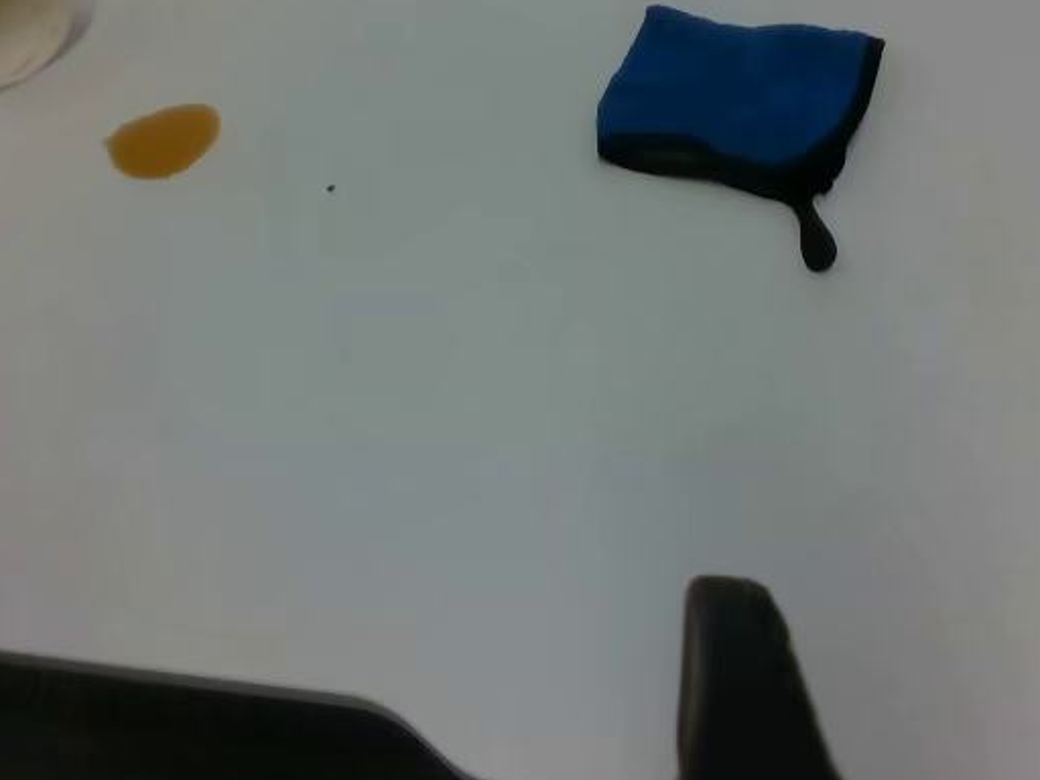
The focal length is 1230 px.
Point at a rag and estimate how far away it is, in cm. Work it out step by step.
Position in the image: (740, 100)
Edges: (601, 97), (845, 153)
Apparent size = √((845 - 601)² + (153 - 97)²) = 250 px
Physical size ≈ 11.8 cm
Depth = focal length · physical size / apparent size = 1230 · 11.8 / 250 = 58.1 cm
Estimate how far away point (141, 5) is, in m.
0.682
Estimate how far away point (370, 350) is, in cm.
55.3
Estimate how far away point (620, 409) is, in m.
0.527
